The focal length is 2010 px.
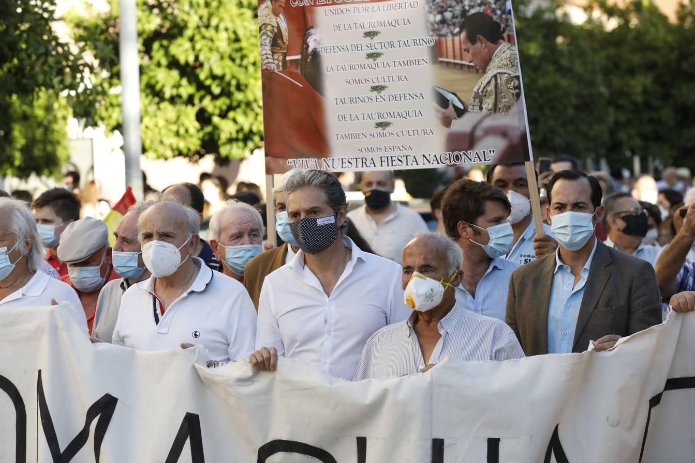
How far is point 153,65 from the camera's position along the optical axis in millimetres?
26860

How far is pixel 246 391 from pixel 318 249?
3.50 ft

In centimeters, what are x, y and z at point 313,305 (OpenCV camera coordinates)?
(-15, 33, 893)

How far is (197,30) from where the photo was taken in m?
26.3

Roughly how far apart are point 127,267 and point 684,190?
21848 mm

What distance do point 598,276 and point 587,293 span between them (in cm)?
10

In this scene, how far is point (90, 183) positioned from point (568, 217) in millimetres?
15356

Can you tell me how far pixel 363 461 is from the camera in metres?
7.80

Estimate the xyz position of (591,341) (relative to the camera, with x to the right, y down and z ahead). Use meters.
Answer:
(0.95, 0.43, 7.77)

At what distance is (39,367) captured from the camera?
8.64 meters

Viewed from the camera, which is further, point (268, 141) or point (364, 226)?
point (364, 226)

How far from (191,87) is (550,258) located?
18.2 m

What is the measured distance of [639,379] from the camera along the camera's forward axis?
764cm

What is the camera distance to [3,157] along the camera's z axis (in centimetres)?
2127

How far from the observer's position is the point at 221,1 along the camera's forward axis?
26.4m

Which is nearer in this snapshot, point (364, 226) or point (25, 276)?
point (25, 276)

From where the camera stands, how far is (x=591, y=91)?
52124mm

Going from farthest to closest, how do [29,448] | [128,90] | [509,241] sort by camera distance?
[128,90], [509,241], [29,448]

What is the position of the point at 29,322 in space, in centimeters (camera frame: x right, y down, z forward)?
(-139, 40, 875)

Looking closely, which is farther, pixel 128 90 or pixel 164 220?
pixel 128 90

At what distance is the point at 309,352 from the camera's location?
887 centimetres

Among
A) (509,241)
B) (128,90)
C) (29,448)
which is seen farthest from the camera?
(128,90)

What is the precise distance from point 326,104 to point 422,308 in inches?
137
